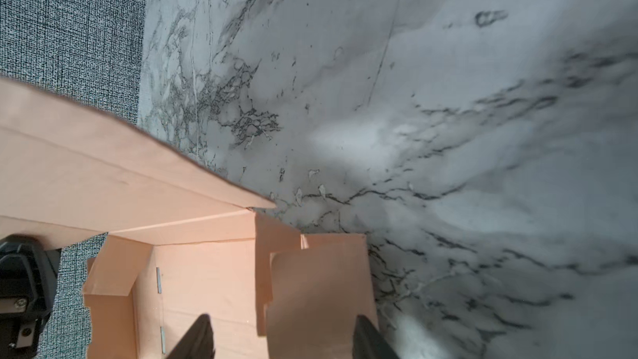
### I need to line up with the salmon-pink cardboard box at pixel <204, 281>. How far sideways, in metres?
0.06 m to the left.

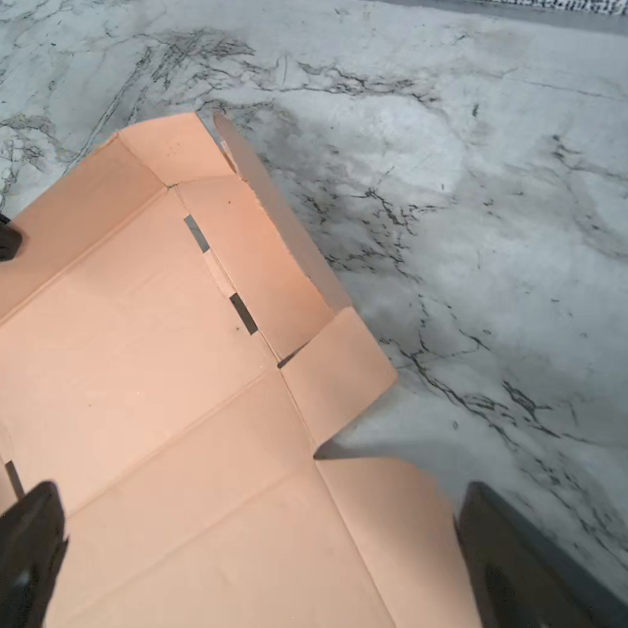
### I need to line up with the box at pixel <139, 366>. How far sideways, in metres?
0.07 m to the left.

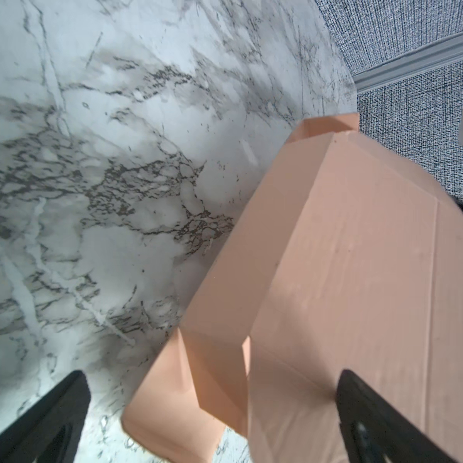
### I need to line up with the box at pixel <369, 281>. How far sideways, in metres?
0.08 m to the right.

